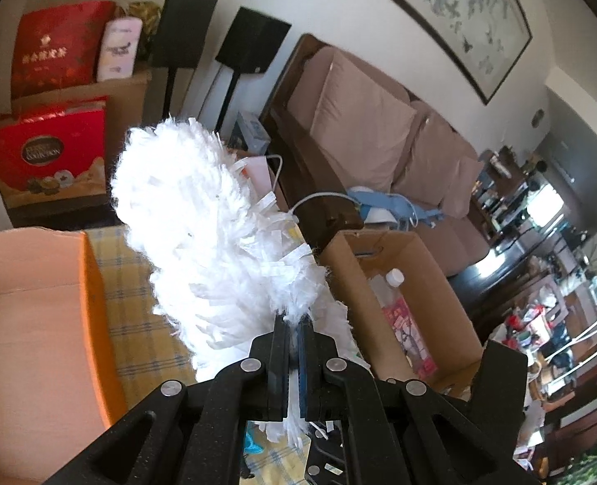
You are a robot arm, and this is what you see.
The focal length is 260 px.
Let me know the depth of the spot at (276,259). Tell me briefly.
About 0.12 metres.
Distance between the spot at (499,270) and the spot at (481,322) please
Tell me briefly.
Looks like 1.35 metres.
Need to know the nearer one: the spot at (457,147) or the spot at (503,175). Tell me briefly.
That would be the spot at (457,147).
Okay, how far behind the spot at (114,138) does the spot at (392,51) sit? Tell me briefly.
Close to 0.45 metres.
Which is nearest the camera out of the spot at (481,322) and the spot at (499,270)? Tell me briefly.
The spot at (481,322), I think.
